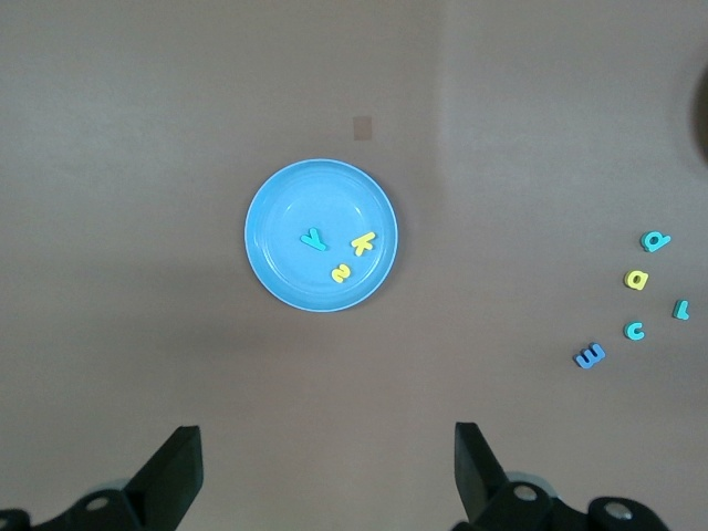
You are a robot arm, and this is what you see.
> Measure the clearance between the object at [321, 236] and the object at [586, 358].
28.9 cm
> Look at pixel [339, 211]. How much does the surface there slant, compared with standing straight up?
89°
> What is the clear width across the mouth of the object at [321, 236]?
18.7 cm
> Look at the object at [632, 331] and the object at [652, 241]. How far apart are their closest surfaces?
9.8 cm
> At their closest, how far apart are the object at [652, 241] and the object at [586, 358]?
14.0 cm
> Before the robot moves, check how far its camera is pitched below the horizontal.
81°
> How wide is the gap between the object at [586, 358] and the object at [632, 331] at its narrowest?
3.7 cm
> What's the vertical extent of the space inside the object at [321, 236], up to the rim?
1.7 cm
